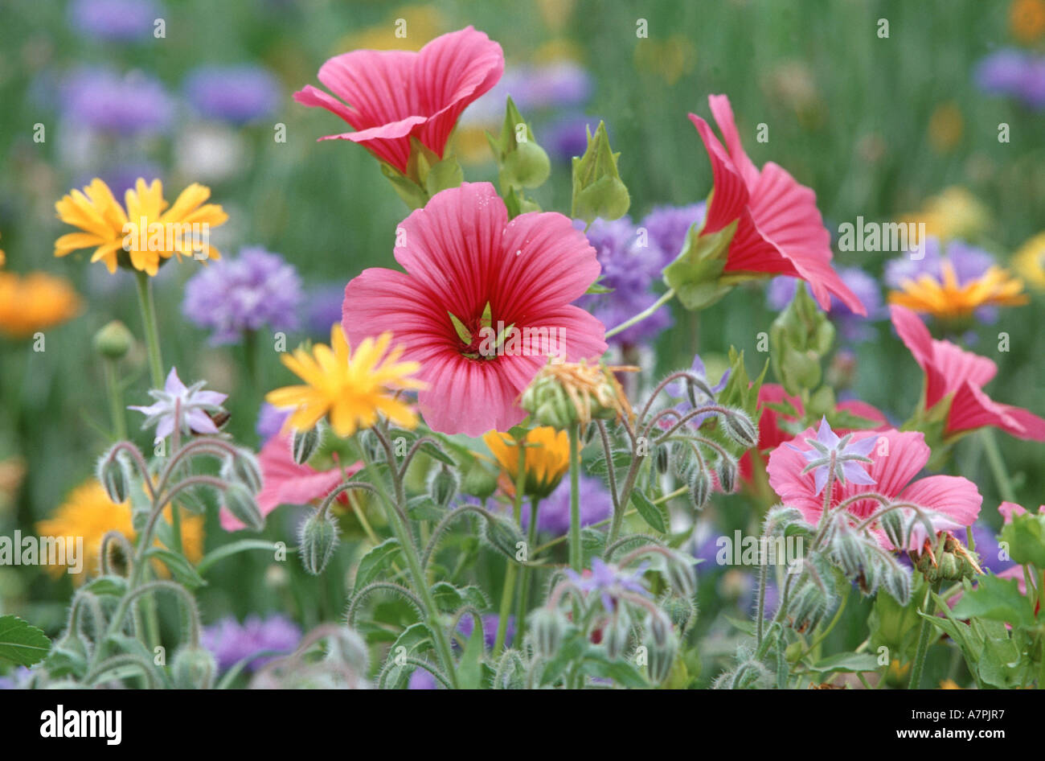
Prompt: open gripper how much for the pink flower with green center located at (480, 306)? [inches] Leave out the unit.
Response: 2.1

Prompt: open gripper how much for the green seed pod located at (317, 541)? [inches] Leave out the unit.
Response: 0.4

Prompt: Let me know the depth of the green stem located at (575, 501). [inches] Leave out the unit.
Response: 15.4

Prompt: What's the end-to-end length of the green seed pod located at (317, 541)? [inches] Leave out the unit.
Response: 0.6

